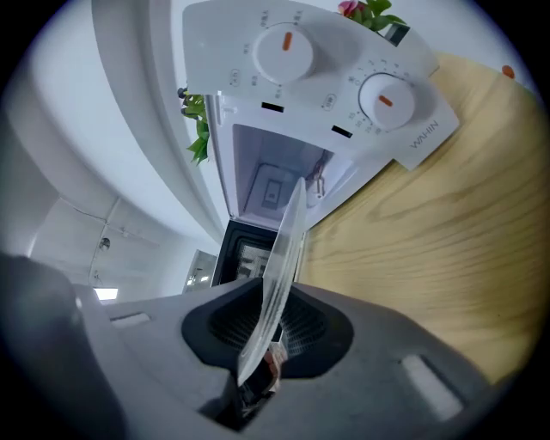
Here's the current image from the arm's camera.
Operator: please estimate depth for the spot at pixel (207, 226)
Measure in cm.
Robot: About 143.3 cm.
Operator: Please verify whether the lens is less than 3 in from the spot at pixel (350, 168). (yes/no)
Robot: No.
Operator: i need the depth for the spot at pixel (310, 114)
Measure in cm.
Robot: About 11.4 cm.
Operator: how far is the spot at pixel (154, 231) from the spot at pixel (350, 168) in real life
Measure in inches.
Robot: About 133.3 in.
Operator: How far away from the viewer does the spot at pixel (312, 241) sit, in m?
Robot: About 0.377 m.
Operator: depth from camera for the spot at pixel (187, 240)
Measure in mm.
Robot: About 2685 mm.
